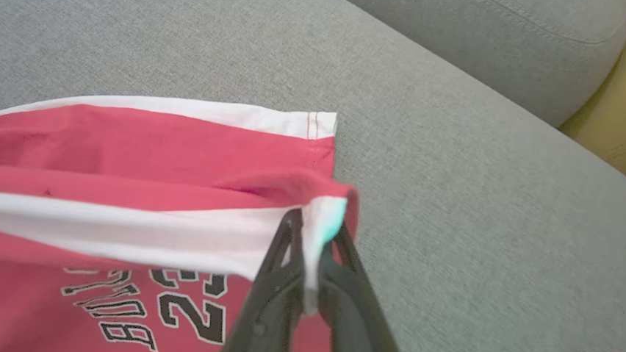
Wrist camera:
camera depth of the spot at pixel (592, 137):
41.6 cm.
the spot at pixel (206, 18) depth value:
27.4 cm.
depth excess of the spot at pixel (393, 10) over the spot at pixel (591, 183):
13.8 cm.
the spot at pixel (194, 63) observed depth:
25.4 cm.
